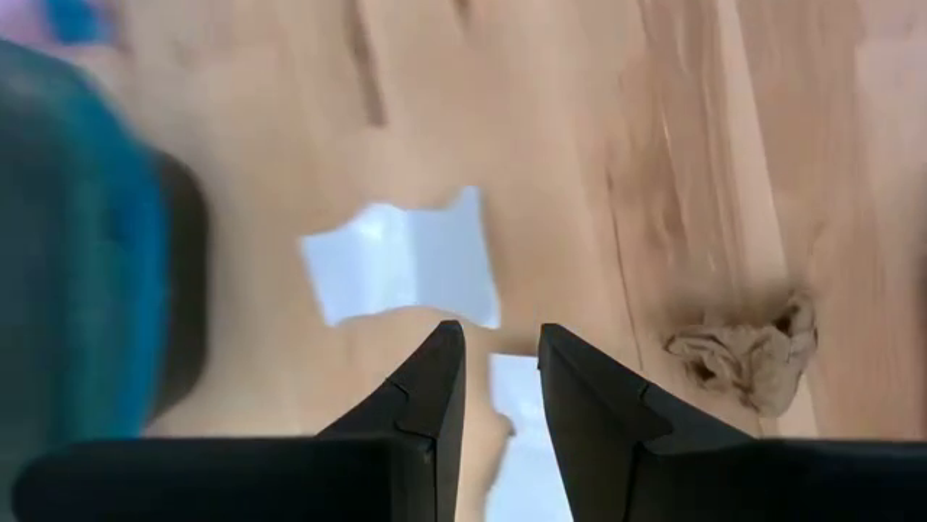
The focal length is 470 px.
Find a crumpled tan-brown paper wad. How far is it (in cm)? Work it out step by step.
Location: (746, 348)
Edge pixels: (699, 382), (816, 346)
Span in pixels = √((816 − 699)² + (382 − 346)²) = 122 px
True span ≈ 5.6 cm
Depth = focal length × true span / span in pixels = 470 × 5.6 / 122 = 21.6 cm
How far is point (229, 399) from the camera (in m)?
0.264
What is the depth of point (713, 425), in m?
0.062
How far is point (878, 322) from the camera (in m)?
0.227
